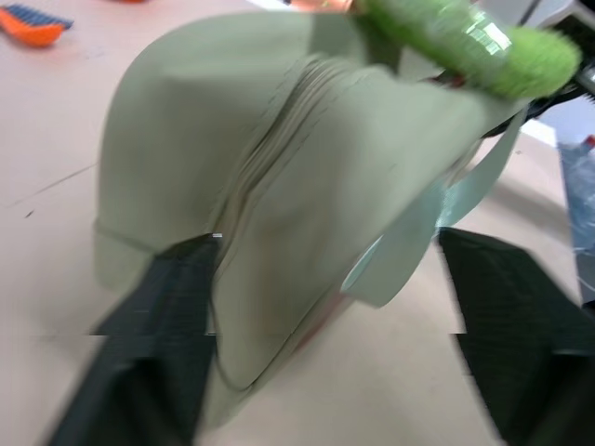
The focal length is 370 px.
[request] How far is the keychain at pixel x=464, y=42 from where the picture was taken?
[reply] Depth: 10.3 cm.
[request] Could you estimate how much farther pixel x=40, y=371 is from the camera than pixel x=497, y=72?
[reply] 6.1 cm behind.
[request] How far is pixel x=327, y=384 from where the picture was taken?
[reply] It's 19.9 cm away.
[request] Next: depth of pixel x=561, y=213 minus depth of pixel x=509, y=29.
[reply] 32.7 cm farther.
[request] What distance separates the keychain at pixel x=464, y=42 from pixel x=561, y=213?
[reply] 42.7 cm or so.
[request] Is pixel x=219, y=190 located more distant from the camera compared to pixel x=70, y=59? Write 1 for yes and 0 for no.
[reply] 0
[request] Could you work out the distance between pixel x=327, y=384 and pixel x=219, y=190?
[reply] About 14.1 cm, straight-line.
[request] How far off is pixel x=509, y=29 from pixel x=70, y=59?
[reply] roughly 39.9 cm
